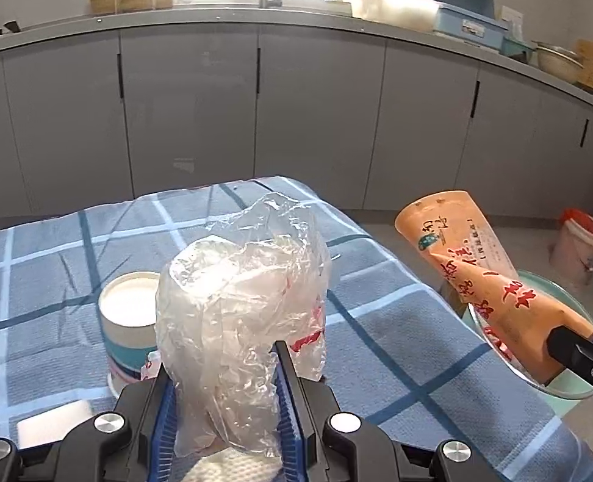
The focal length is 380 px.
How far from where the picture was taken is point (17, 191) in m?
1.094

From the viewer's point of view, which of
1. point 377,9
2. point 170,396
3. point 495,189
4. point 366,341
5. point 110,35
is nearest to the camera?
point 170,396

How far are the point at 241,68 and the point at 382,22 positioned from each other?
51.1 centimetres

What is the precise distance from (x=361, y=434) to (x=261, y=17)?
3.801 ft

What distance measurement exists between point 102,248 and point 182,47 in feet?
2.830

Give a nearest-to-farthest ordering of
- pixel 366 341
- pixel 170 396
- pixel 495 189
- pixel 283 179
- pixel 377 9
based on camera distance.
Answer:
pixel 170 396 < pixel 366 341 < pixel 283 179 < pixel 377 9 < pixel 495 189

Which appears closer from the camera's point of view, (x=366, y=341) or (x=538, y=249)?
(x=366, y=341)

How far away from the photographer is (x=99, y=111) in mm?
1037

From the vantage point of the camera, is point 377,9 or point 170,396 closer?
point 170,396

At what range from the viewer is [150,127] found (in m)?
1.108

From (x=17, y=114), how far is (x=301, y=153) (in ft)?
3.250

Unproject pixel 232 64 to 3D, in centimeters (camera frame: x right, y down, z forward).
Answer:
(-17.7, -54.4, 105.6)

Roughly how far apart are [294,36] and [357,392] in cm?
106.8

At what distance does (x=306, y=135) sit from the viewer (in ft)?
4.047

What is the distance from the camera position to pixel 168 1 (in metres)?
1.244

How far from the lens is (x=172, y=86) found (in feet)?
3.455

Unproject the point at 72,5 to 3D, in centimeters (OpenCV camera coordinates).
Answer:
(-91.7, -107.6, 120.5)

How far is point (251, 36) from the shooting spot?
1.018 m

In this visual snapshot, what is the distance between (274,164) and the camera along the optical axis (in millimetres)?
1271

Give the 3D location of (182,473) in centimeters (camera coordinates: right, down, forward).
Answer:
(-6.7, 14.9, 19.9)

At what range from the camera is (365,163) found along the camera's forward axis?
1.334 meters

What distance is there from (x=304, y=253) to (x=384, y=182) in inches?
52.20

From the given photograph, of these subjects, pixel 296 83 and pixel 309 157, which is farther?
pixel 309 157
